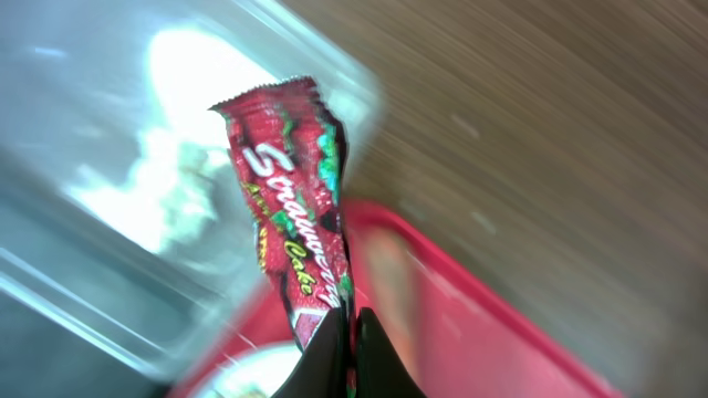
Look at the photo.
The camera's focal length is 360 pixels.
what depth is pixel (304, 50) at 277 millimetres
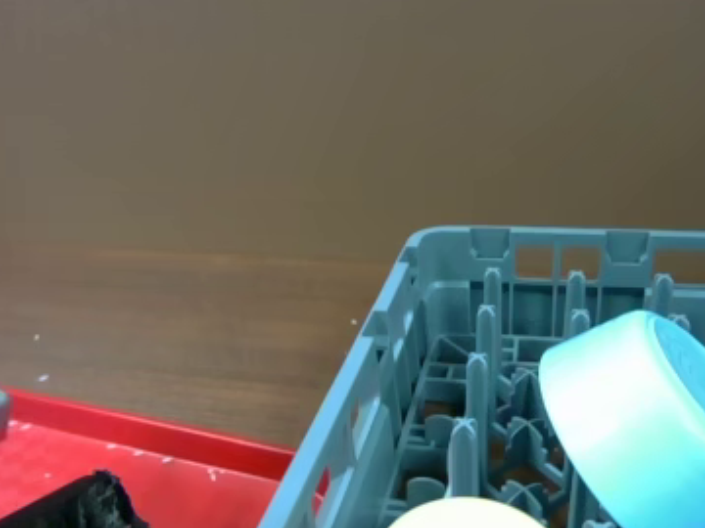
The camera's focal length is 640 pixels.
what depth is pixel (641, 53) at 514 millimetres
